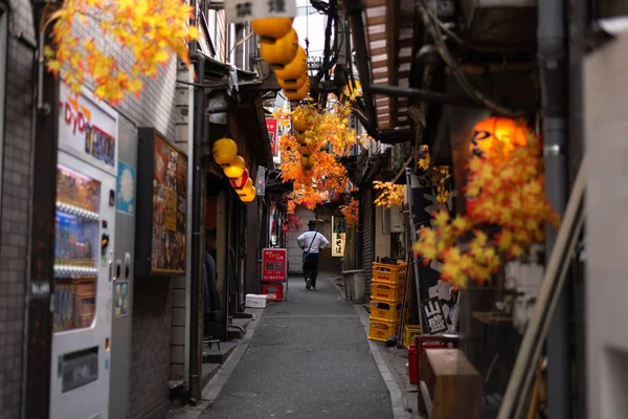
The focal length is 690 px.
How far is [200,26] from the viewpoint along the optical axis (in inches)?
472

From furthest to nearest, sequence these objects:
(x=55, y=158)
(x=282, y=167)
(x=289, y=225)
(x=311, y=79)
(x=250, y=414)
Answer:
1. (x=289, y=225)
2. (x=282, y=167)
3. (x=311, y=79)
4. (x=250, y=414)
5. (x=55, y=158)

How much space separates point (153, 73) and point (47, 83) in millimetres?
881

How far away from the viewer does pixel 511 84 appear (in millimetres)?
6004

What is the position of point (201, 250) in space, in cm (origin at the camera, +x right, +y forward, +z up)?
(-163, 998, -60)

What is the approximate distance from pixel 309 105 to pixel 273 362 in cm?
502

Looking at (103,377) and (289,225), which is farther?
(289,225)

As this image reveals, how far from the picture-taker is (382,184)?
18250 mm

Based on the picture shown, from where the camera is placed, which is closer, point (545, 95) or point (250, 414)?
point (545, 95)

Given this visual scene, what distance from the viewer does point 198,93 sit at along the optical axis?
1030 cm

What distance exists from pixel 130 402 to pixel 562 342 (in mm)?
5149

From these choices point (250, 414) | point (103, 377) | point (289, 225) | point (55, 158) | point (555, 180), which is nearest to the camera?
point (555, 180)

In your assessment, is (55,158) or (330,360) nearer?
(55,158)

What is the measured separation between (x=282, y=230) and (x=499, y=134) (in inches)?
1509

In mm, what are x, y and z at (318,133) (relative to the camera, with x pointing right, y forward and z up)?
(109, 15898, 1750)

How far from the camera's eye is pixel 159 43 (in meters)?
5.03

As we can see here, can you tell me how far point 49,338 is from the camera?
17.6 ft

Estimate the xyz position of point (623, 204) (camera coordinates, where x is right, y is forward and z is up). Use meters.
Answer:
(1.47, 3.27, 0.02)

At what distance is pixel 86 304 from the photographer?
6.32 metres

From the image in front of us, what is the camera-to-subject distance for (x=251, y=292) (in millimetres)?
22734

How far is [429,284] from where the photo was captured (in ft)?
38.0

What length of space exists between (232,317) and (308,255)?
10238 millimetres

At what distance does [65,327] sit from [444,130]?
4.30 meters
